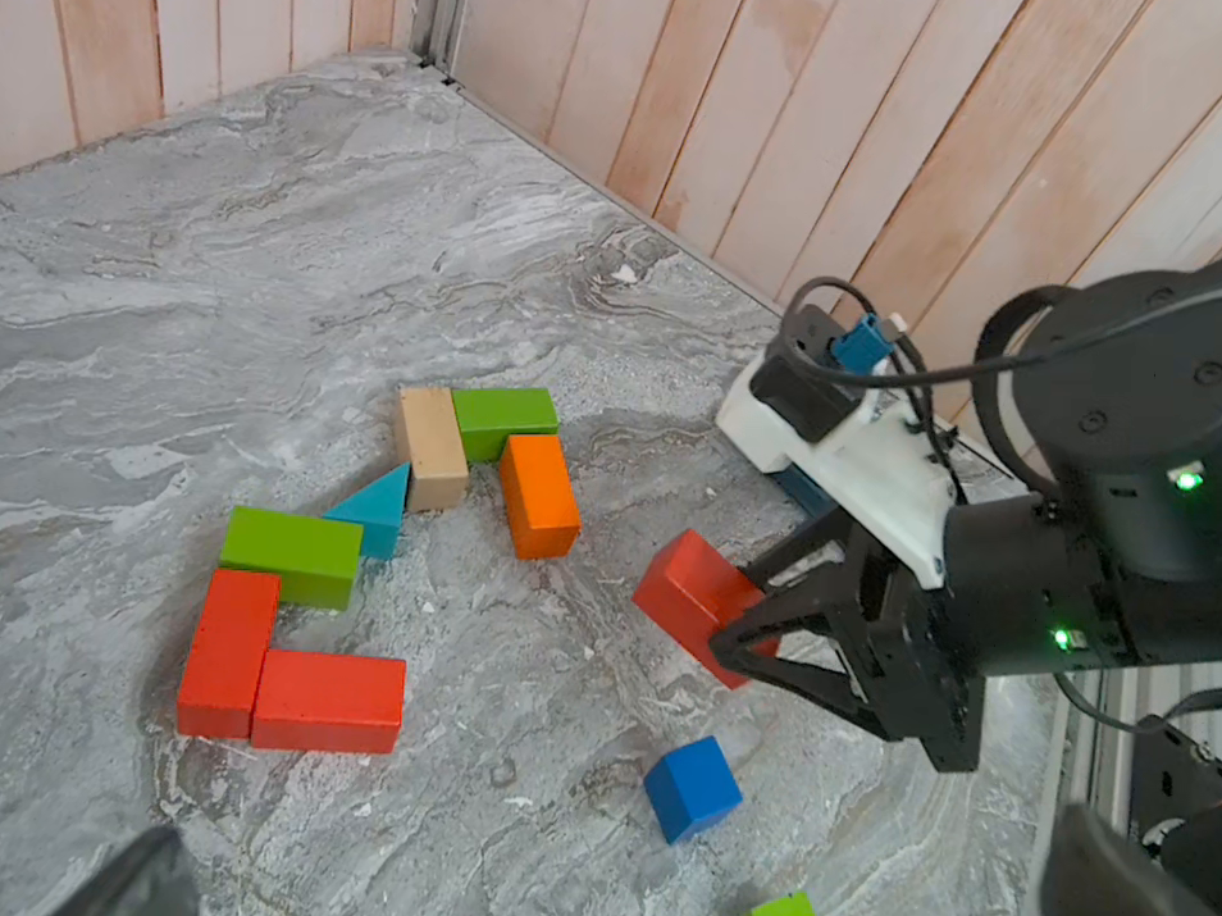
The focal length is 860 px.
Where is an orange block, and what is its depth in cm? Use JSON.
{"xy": [542, 513], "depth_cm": 46.5}
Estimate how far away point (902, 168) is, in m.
0.688
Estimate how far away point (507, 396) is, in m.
0.511
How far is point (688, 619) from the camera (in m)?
0.367
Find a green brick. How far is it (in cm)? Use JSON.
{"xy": [500, 411], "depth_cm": 50.1}
